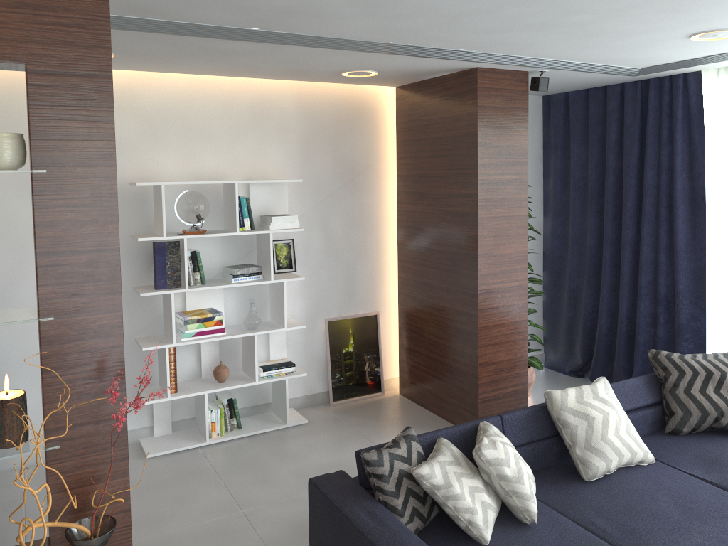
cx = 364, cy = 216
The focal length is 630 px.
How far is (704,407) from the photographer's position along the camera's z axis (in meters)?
3.59

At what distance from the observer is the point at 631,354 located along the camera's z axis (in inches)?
205

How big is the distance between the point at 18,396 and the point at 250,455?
2999mm

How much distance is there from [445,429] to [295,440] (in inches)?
66.7

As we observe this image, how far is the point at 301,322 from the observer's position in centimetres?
495

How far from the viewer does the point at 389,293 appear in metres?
5.32

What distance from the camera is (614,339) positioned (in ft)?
17.6

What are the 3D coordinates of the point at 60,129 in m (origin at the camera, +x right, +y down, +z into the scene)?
(-0.68, -0.19, 1.40)

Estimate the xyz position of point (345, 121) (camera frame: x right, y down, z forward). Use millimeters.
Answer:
(-146, -769, 5042)

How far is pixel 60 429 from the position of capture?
4.69ft

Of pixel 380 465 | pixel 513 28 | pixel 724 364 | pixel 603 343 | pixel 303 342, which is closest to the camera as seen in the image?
pixel 380 465

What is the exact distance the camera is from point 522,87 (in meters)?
4.39

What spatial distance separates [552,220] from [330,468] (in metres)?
3.12

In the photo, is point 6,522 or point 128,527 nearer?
point 128,527

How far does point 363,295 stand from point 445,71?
1946 millimetres

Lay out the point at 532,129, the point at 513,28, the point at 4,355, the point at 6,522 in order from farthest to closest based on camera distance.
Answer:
1. the point at 532,129
2. the point at 4,355
3. the point at 6,522
4. the point at 513,28

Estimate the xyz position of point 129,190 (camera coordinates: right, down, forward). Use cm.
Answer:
(-160, -18, 428)

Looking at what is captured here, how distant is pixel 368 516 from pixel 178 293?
2490 mm

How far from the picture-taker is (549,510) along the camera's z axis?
9.40 feet

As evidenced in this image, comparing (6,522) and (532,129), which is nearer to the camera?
(6,522)

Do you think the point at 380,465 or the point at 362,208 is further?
the point at 362,208

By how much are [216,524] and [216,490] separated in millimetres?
373

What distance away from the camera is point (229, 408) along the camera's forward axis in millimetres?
4477
